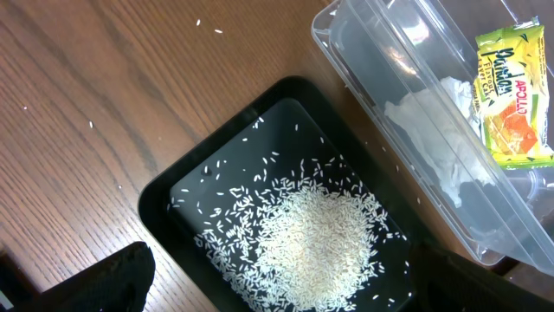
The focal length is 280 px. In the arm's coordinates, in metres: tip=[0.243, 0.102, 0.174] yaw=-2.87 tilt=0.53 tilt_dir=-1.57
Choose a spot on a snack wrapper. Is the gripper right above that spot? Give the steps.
Snack wrapper: pixel (511, 87)
Where the gripper would land: (248, 200)
Gap right in the image ≈ 0.234 m
Gap up in the image ≈ 0.108 m
Image right, in the arm's axes = (cos(yaw), sin(yaw)) = (cos(-2.87), sin(-2.87)) = (-0.963, -0.268)
Image up, in the arm's axes = (-sin(yaw), cos(yaw)) = (0.268, -0.963)
Move = gap right × image right + gap up × image up = 0.234 × (-0.963, -0.268) + 0.108 × (0.268, -0.963) = (-0.196, -0.167) m
Target = tip + move = (0.243, 0.102) + (-0.196, -0.167) = (0.047, -0.065) m
Distance to move = √((-0.196)² + (-0.167)²) = 0.257 m
Lined up (within 0.02 m)? 0.257 ≥ 0.02, so no
